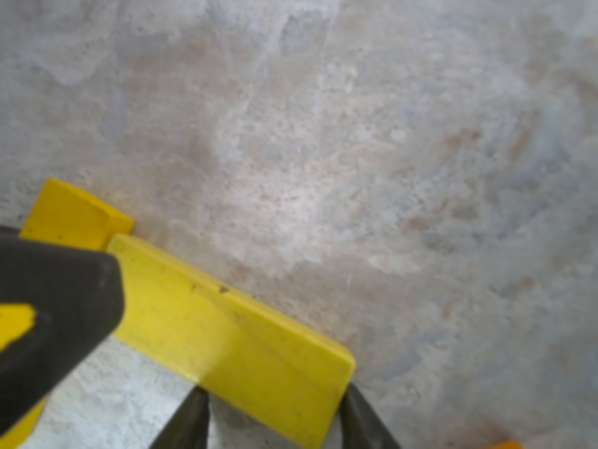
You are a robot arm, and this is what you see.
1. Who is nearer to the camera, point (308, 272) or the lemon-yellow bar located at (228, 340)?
The lemon-yellow bar located at (228, 340)
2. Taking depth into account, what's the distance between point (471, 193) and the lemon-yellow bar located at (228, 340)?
0.100 metres
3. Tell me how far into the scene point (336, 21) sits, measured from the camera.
0.121 metres
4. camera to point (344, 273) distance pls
0.107 metres
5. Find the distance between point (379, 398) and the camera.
0.101 metres
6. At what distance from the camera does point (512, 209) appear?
0.110 metres
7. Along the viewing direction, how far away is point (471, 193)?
0.111 metres
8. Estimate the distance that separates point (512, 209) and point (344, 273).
0.064 metres
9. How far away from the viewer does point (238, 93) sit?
0.117 metres
